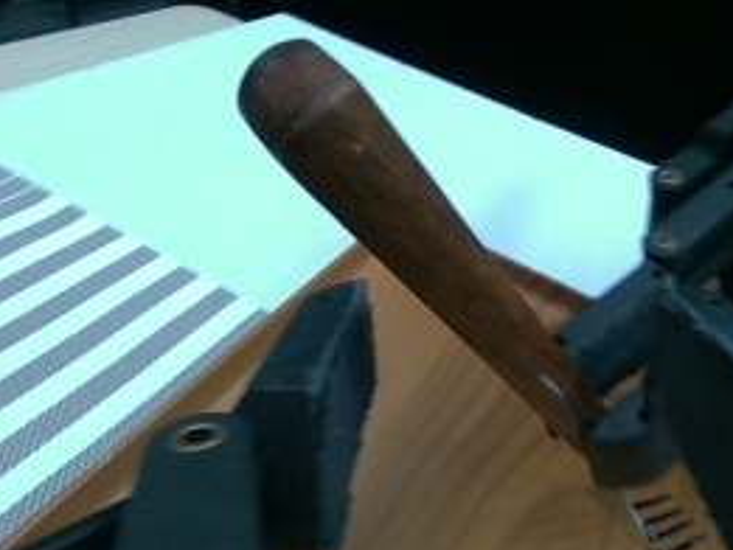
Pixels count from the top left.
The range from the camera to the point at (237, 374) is 24.6cm.
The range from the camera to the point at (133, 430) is 21.6cm.
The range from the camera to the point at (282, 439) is 7.3cm.
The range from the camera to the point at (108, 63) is 44.0cm.
